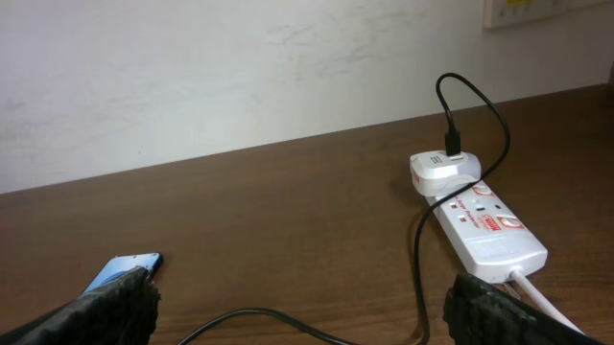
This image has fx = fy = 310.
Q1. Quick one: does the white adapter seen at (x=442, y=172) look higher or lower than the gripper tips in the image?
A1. higher

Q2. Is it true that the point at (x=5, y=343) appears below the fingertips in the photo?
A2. yes

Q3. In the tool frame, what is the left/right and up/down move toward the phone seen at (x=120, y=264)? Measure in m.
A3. left 0.226 meters, down 0.188 meters

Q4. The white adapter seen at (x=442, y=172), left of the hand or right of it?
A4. right

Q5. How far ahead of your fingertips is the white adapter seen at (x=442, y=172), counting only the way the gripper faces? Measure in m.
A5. 0.236 meters

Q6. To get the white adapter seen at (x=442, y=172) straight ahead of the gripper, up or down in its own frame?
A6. down

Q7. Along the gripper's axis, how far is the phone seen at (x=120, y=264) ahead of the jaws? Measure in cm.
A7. 22.3 centimeters

